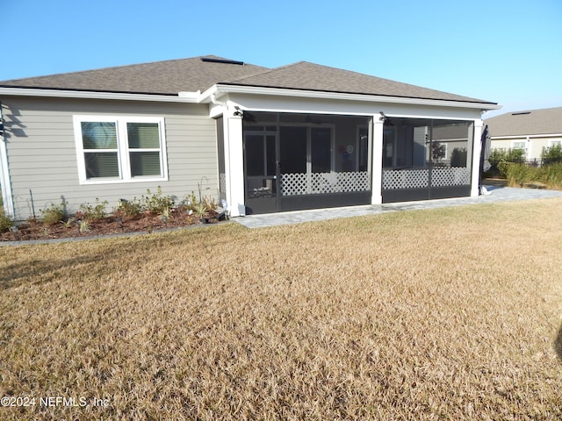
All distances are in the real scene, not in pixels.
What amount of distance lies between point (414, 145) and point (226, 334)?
16.1 metres

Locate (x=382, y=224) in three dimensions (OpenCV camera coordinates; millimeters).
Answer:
(2357, 337, 7816)

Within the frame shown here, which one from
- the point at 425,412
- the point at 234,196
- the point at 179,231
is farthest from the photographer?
the point at 234,196

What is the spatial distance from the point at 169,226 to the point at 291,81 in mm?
5105

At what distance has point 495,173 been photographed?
19.7 meters

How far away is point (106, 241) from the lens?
6613 millimetres

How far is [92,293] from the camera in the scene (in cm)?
411

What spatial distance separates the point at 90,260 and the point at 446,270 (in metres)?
5.47

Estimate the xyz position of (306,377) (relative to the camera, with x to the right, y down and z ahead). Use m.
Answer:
(0.20, 1.26, 2.54)

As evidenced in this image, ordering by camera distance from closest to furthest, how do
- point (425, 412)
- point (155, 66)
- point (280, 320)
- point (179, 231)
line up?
point (425, 412), point (280, 320), point (179, 231), point (155, 66)

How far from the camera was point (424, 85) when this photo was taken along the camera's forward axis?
1265 cm

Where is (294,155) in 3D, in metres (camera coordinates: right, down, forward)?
(0.54, -2.17, 13.29)

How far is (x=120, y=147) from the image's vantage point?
29.1ft

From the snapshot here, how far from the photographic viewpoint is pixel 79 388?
2420 millimetres

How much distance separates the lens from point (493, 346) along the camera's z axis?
2.89 metres

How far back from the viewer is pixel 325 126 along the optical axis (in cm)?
1348

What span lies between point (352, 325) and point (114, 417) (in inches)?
82.4

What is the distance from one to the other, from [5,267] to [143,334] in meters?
3.55

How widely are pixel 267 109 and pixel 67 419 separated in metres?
7.71

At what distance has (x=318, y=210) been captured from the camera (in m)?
9.87

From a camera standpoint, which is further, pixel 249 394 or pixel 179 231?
pixel 179 231

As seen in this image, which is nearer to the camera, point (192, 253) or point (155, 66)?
point (192, 253)

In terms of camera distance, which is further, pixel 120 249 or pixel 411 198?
pixel 411 198
